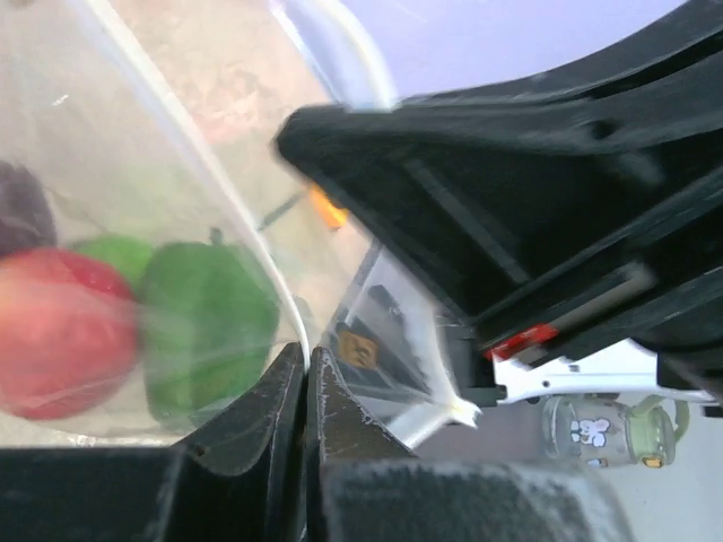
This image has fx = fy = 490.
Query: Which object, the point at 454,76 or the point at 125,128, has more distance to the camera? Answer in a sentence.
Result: From the camera's viewpoint, the farther of the point at 454,76 and the point at 125,128 is the point at 454,76.
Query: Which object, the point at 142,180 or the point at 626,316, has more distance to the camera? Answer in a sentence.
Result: From the camera's viewpoint, the farther of the point at 142,180 and the point at 626,316 is the point at 142,180.
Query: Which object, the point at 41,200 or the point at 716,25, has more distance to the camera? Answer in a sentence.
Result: From the camera's viewpoint, the farther of the point at 41,200 and the point at 716,25 is the point at 41,200.
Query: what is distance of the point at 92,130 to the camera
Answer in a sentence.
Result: From where the picture was taken, the point at 92,130 is about 0.328 m away.
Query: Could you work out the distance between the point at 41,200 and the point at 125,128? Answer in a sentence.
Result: The 3D distance between the point at 41,200 and the point at 125,128 comes to 0.085 m.
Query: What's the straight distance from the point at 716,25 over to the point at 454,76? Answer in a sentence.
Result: The real-world distance between the point at 716,25 and the point at 454,76 is approximately 0.464 m.
